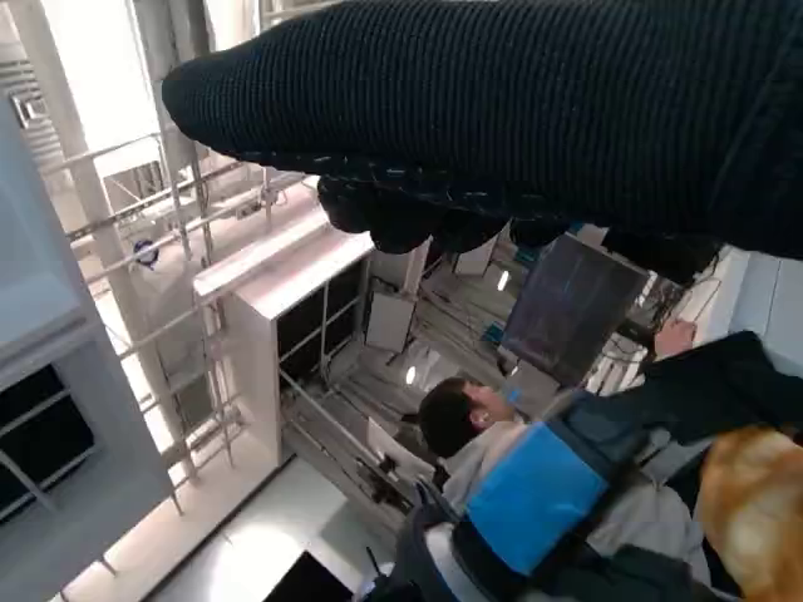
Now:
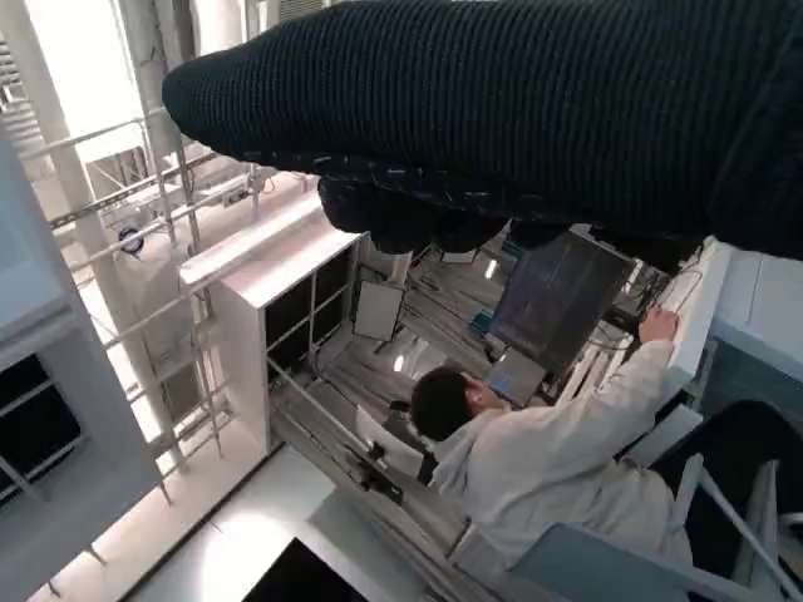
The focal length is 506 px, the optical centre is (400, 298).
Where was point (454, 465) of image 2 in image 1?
[465, 479]
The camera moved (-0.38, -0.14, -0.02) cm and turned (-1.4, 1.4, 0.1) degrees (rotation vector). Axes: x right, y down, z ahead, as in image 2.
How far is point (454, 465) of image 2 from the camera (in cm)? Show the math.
Same point in image 1: (465, 479)
Lens distortion: small
With the camera's turn undone = (465, 479) rotated by (1.4, -1.4, -0.1) degrees = (452, 465)
Shift in x = 452 - 454 = -2 px, too small to triangulate
Depth by eye: about 109.8 cm
